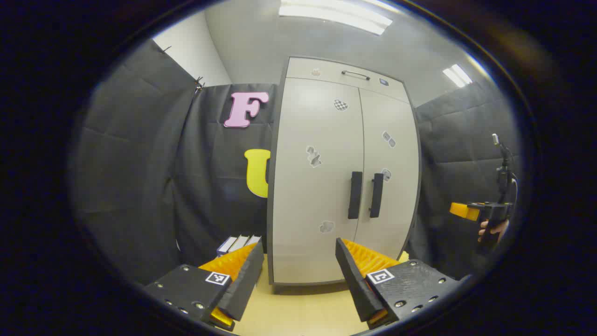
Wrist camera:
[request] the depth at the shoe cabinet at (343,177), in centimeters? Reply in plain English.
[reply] 40.8 cm, roughly.
